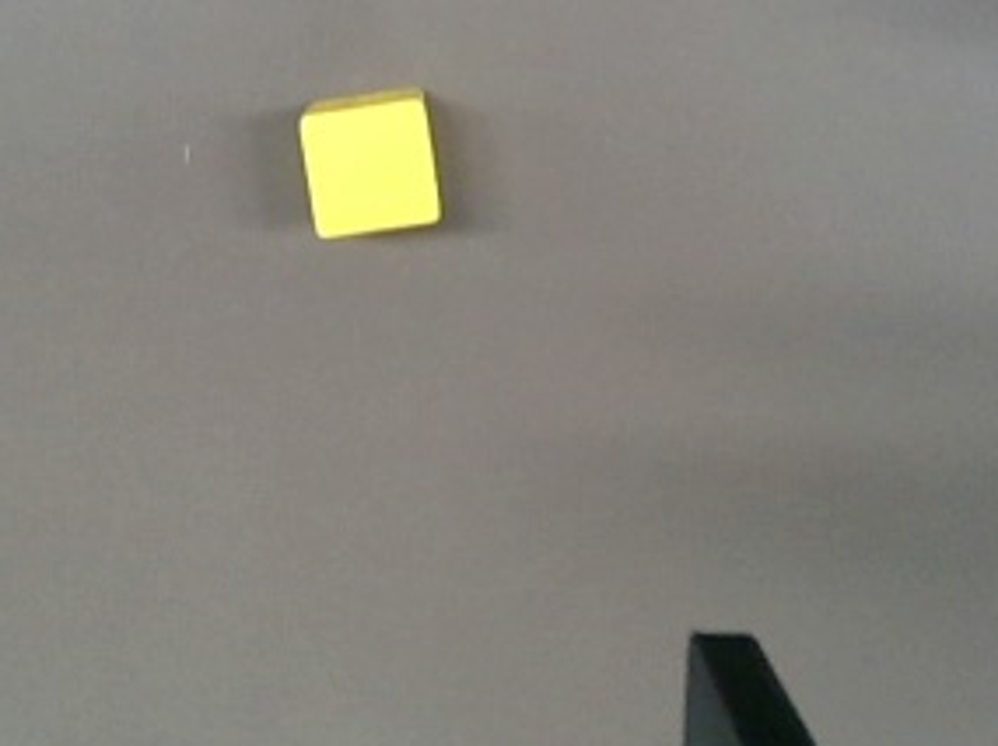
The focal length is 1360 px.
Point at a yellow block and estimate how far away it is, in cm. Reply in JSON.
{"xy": [369, 148], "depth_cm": 52.5}
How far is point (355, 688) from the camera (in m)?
0.616
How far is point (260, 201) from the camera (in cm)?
58.0
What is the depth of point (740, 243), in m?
0.577
